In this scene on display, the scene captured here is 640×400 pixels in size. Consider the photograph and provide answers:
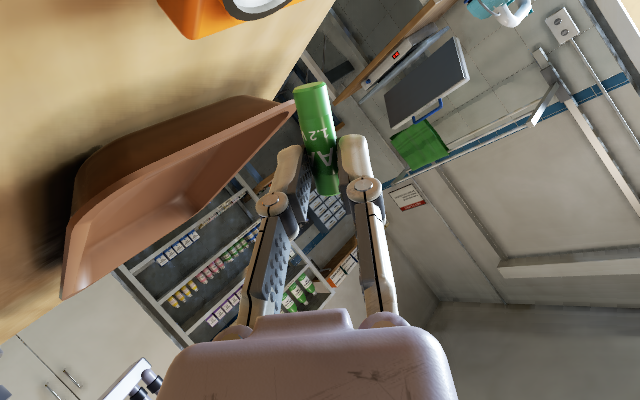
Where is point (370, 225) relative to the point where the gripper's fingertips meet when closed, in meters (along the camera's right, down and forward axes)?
(0.013, 0.018, -0.039)

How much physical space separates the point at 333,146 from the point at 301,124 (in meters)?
0.016

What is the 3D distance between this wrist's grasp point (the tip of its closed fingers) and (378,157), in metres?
2.691

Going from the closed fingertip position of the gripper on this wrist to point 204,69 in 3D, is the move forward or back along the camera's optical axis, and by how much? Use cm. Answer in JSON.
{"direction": "forward", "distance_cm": 7.7}

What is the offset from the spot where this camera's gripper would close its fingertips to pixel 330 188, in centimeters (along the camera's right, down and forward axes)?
(0.3, 0.5, 1.2)

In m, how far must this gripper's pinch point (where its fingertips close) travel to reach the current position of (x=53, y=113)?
0.131

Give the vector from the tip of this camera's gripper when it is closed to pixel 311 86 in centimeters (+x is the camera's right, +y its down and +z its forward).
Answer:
(-0.5, -3.5, -0.7)

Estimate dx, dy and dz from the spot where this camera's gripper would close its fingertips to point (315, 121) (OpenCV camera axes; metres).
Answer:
(-0.003, -0.022, -0.003)

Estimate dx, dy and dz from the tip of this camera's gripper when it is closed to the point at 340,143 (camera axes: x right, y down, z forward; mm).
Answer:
(7, -13, 0)

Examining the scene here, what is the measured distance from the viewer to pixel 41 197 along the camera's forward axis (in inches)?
8.07

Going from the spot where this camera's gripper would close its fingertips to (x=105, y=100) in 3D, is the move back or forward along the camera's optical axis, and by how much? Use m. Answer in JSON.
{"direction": "forward", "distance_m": 0.034}

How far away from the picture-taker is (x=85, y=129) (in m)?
0.173

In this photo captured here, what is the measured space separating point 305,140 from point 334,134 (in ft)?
0.042

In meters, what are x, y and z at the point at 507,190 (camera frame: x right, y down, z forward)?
(1.294, -0.066, 2.133)

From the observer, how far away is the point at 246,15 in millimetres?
128

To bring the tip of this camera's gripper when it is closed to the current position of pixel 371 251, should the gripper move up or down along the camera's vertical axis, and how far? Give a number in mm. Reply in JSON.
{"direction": "down", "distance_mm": 24}

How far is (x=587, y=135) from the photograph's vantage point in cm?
162.2

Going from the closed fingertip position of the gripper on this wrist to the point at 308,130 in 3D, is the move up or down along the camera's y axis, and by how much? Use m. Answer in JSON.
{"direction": "up", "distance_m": 0.019}

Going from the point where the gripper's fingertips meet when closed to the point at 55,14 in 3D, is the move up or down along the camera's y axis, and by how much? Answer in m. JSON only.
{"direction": "up", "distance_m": 0.053}

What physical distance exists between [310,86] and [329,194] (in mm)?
48
